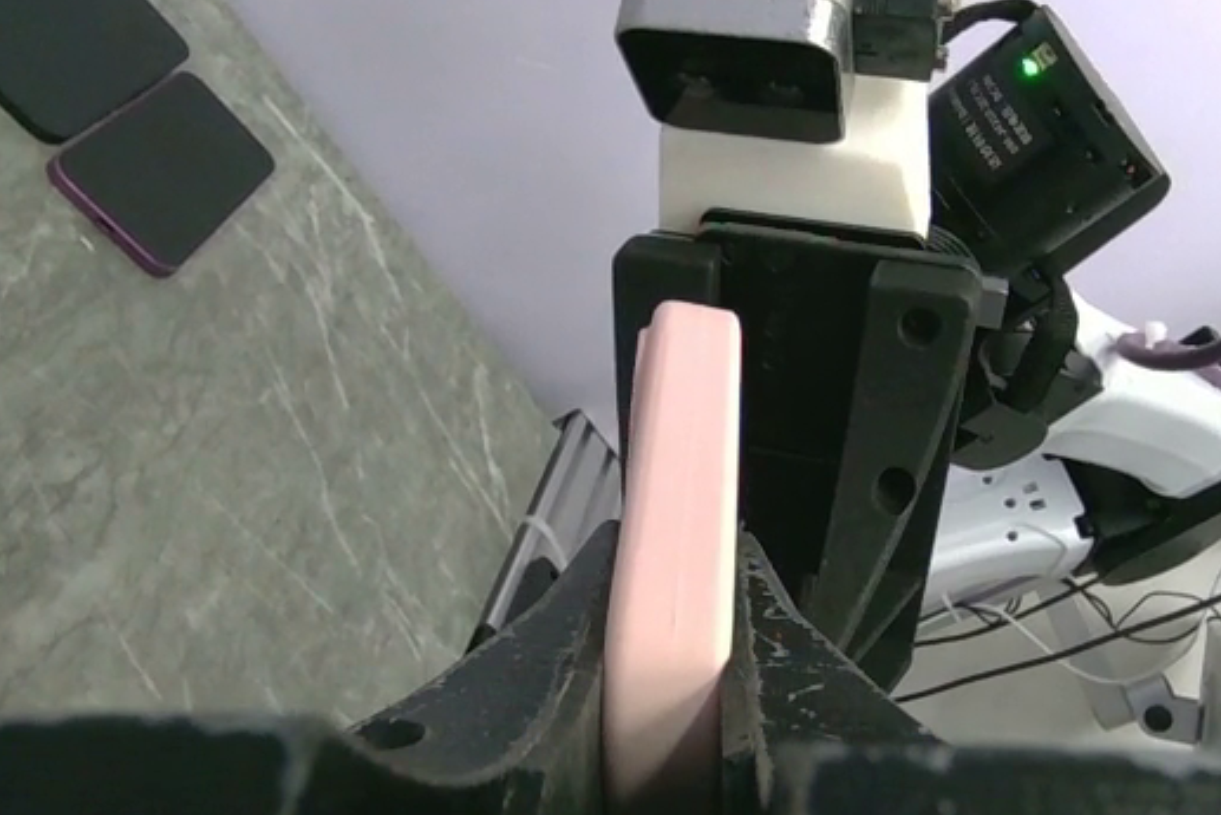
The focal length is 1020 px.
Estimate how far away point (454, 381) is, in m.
0.695
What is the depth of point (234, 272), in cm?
54.8
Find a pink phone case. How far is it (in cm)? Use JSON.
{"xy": [676, 532], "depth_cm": 10.6}
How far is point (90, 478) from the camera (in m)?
0.413
